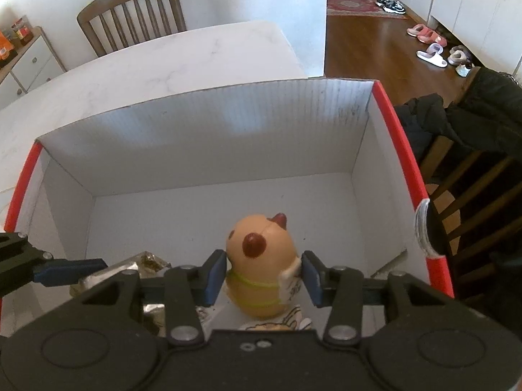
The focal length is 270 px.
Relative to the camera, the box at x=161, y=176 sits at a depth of 233 millimetres.
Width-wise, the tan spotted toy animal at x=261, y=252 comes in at 34 millimetres.
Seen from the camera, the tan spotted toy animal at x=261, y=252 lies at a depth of 124 millimetres.
